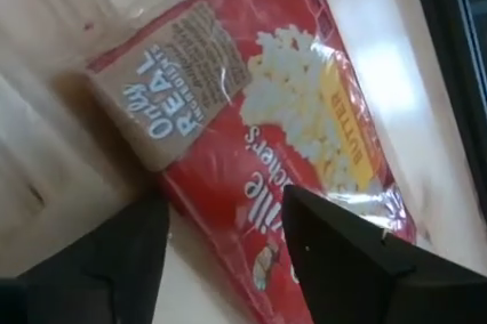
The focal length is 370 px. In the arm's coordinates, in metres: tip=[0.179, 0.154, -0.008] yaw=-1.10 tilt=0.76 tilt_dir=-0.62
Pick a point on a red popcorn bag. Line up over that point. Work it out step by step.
Red popcorn bag: pixel (285, 122)
Where the gripper would land: (228, 200)
Offset right in the picture ≈ 0.013 m
Offset up in the picture ≈ 0.024 m
Picture right, in the arm's axes = (cos(yaw), sin(yaw)) = (cos(-1.10), sin(-1.10)) = (0.454, -0.891)
Picture up, in the arm's axes = (-sin(yaw), cos(yaw)) = (0.891, 0.454)
Move = offset right × picture right + offset up × picture up = 0.013 × (0.454, -0.891) + 0.024 × (0.891, 0.454) = (0.027, -0.001) m
New position = tip + move = (0.179, 0.154) + (0.027, -0.001) = (0.206, 0.153) m
Distance to move = √(0.027² + (-0.001)²) = 0.027 m
Lined up before moving (within 0.02 m)? 0.027 ≥ 0.02, so no
